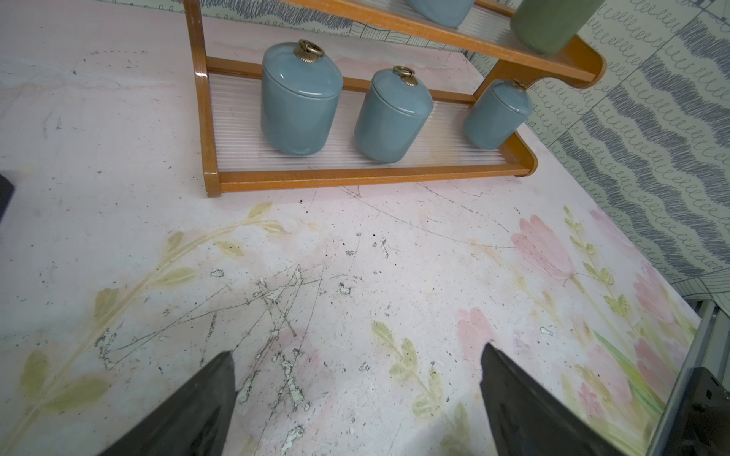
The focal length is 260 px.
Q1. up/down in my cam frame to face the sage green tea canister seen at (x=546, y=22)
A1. up

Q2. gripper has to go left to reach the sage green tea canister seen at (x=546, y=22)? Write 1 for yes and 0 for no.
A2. 0

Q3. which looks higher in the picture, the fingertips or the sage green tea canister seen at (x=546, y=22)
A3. the sage green tea canister seen at (x=546, y=22)

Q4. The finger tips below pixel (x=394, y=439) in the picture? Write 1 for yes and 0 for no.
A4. 0

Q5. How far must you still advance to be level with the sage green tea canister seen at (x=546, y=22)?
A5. 0.297 metres

